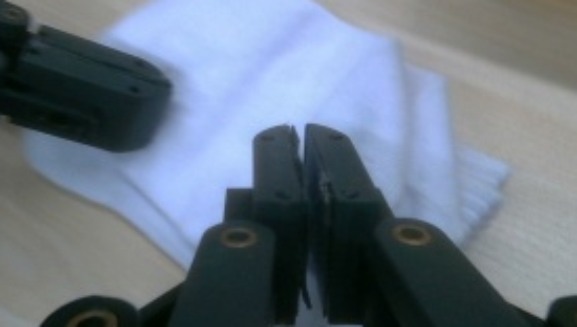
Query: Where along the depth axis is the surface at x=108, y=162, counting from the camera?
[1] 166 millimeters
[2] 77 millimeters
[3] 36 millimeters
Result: 1
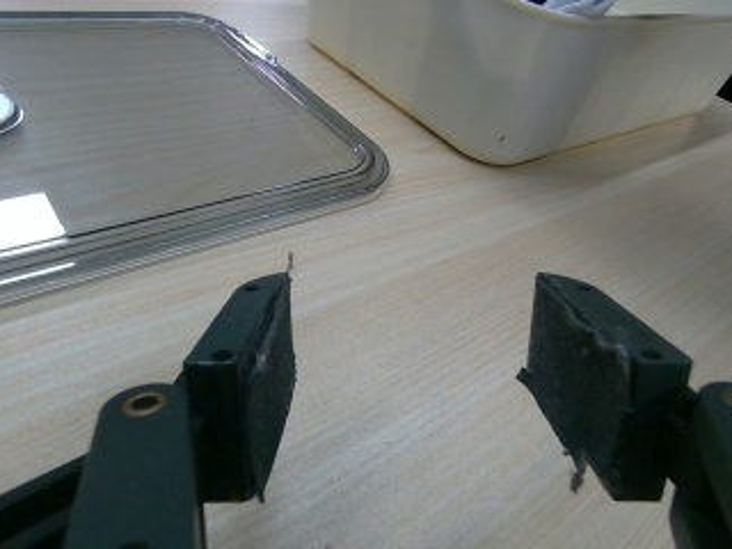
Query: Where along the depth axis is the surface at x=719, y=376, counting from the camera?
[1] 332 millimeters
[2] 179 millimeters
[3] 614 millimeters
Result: 2
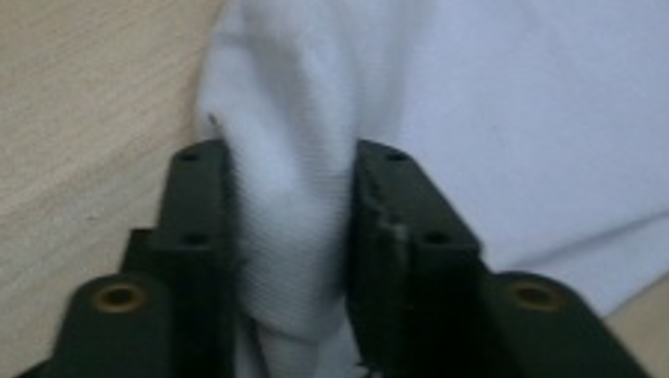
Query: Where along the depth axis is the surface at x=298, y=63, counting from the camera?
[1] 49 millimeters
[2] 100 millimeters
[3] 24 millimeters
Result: 2
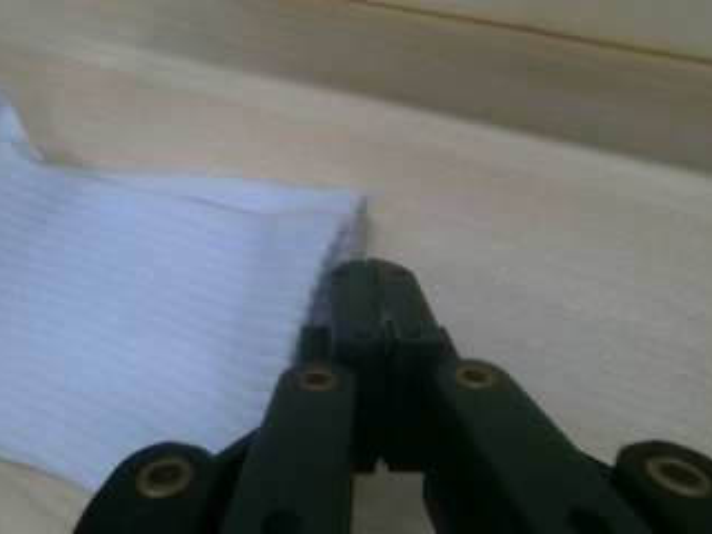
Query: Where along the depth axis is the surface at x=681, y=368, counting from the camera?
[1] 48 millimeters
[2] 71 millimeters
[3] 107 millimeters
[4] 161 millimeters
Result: 3
